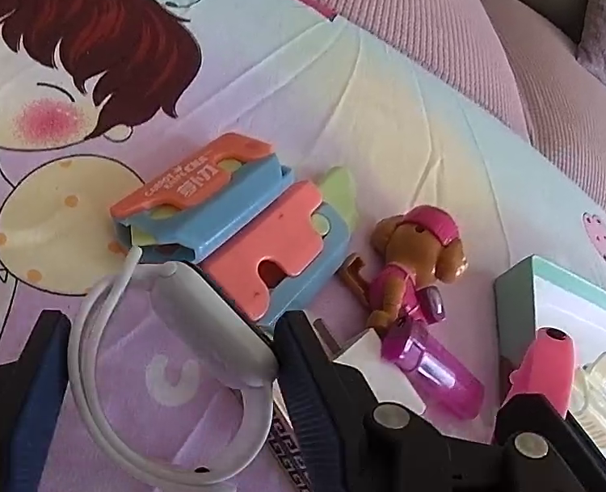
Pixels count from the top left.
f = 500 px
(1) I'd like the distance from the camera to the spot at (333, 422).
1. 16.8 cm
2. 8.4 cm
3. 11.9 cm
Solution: 2.
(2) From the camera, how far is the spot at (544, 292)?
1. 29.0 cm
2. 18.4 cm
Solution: 1.
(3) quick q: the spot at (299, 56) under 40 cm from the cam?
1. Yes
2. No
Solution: 1.
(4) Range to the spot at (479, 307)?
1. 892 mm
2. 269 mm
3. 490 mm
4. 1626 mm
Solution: 2.
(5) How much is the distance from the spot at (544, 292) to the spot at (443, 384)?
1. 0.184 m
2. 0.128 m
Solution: 2.
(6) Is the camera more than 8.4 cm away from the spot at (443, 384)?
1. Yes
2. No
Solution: 1.
